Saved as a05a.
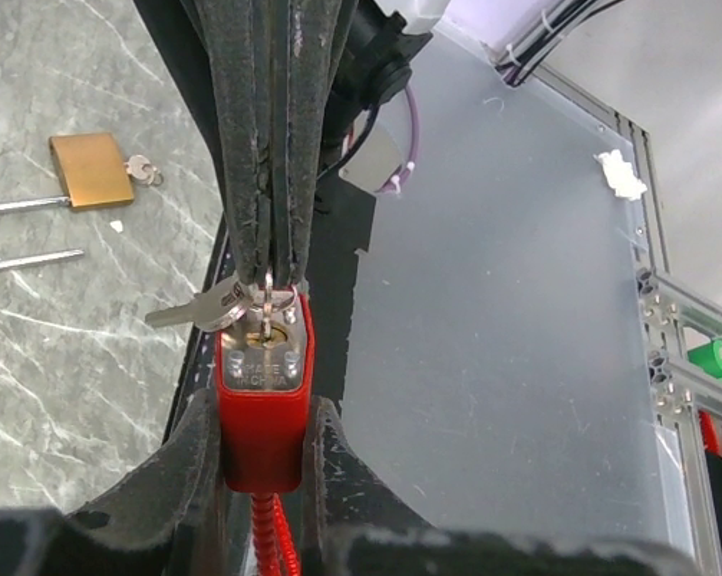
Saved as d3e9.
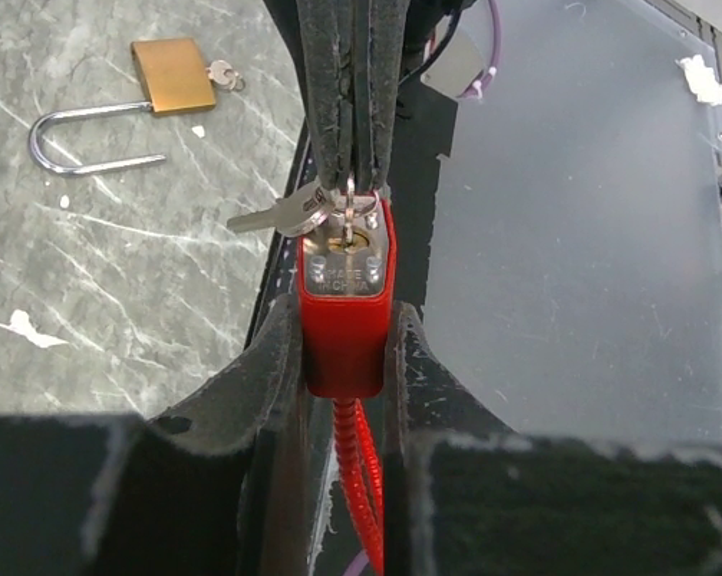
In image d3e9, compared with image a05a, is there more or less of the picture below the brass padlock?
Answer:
more
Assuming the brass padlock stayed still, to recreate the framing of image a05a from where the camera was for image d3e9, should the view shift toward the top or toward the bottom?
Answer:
toward the top
